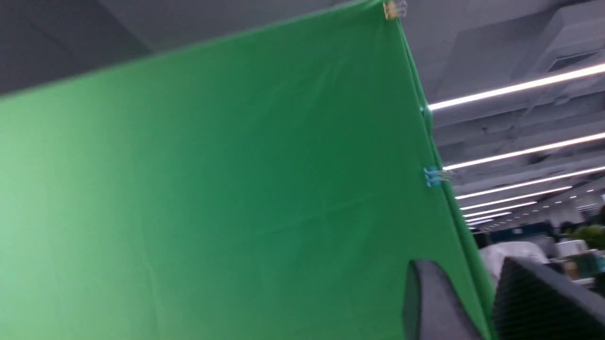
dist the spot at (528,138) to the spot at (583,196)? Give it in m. 1.66 m
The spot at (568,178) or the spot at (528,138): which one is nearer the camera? the spot at (528,138)
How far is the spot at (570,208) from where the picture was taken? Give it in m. 5.22 m
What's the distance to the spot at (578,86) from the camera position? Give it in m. 3.12 m
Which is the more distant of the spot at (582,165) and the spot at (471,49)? the spot at (582,165)
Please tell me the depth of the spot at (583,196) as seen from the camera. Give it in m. 5.18 m
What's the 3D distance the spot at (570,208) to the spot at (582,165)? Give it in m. 0.58 m
